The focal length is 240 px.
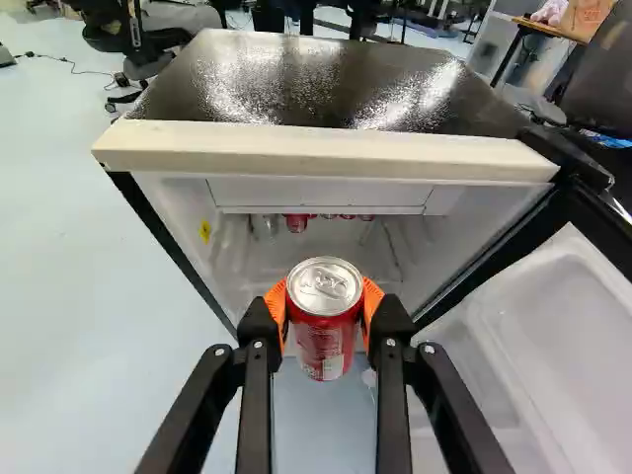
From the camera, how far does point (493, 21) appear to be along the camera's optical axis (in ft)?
7.644

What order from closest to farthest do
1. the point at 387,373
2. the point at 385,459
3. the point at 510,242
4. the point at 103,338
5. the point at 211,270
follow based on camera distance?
the point at 385,459 → the point at 387,373 → the point at 510,242 → the point at 211,270 → the point at 103,338

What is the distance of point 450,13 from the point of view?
3956 mm

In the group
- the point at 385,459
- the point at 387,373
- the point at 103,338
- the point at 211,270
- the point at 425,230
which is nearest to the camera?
the point at 385,459

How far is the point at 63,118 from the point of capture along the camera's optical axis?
1661mm

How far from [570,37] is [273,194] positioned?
2.887 metres

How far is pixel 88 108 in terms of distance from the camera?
1766 millimetres

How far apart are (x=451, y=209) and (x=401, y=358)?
0.347 metres

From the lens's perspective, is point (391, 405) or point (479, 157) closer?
point (391, 405)

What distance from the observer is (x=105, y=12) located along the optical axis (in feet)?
3.521

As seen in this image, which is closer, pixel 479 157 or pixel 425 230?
pixel 479 157

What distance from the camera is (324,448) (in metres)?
0.696

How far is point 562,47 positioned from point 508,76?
47.4 centimetres

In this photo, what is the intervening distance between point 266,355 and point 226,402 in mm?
32

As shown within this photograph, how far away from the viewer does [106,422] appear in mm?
685

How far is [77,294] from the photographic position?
0.909 m

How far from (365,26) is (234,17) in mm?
2731

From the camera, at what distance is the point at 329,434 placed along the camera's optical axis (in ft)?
2.353

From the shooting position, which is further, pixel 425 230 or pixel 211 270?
pixel 425 230

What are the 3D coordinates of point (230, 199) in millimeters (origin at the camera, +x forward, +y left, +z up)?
(343, 137, 68)

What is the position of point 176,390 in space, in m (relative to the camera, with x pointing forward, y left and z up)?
(0.753, 0.479, -0.464)

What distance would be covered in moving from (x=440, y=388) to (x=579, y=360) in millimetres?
236

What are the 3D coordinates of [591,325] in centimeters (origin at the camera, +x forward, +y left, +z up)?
(21.3, -24.9, -7.4)
